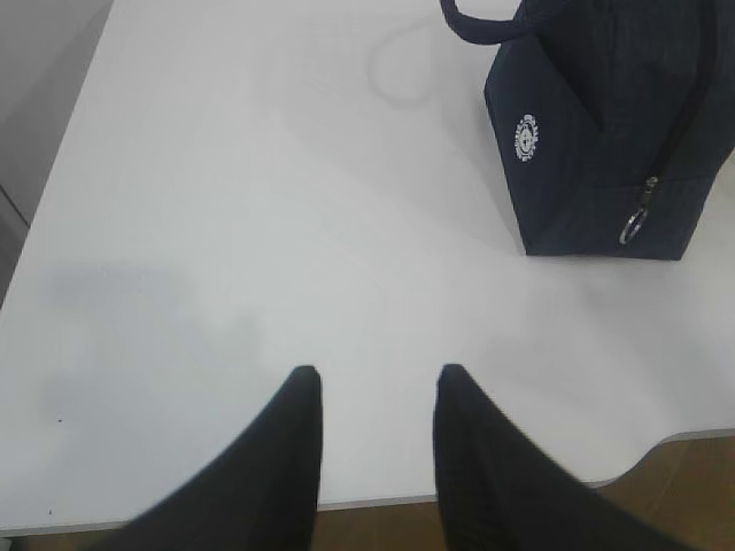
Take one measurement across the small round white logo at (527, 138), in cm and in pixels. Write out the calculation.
Real span ~ 3.3 cm
Endpoints: (527, 115), (527, 162)
Apparent span = 162 - 115 = 47 px
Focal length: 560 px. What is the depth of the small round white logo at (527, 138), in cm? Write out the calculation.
Distance = focal length * real span / apparent span = 560 * 3.3 / 47 = 39.3 cm
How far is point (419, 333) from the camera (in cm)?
39.2
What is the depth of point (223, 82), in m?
0.56
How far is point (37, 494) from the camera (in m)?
0.32
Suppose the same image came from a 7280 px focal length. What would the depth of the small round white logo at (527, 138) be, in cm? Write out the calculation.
Distance = focal length * real span / apparent span = 7280 * 3.3 / 47 = 511.1 cm
